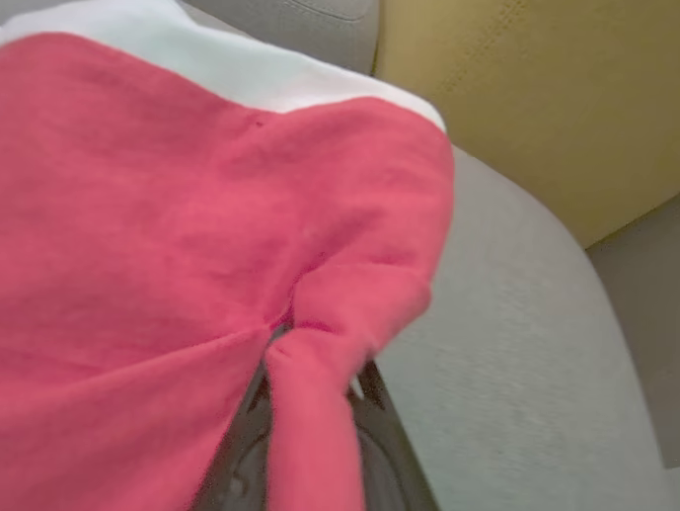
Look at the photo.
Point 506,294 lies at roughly 10.9 inches from the camera.
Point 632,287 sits 20.8 inches from the camera.
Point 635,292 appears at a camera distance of 20.7 inches.
